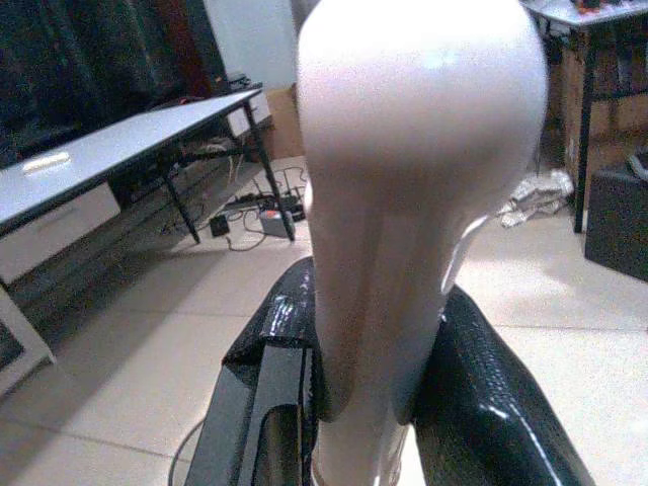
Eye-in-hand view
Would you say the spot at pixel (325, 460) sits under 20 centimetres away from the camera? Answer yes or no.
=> yes
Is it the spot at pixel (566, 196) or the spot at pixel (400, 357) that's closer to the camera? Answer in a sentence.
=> Of the spot at pixel (566, 196) and the spot at pixel (400, 357), the lower depth value goes to the spot at pixel (400, 357).
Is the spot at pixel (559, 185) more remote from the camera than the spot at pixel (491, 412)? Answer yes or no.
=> yes
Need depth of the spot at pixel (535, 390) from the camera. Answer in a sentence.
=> The distance from the camera to the spot at pixel (535, 390) is 5.9 centimetres.
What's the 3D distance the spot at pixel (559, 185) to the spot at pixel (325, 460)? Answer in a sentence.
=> The estimated distance from the spot at pixel (325, 460) to the spot at pixel (559, 185) is 149.1 centimetres.
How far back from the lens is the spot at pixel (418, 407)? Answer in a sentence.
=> The picture puts the spot at pixel (418, 407) at a depth of 6.7 centimetres.
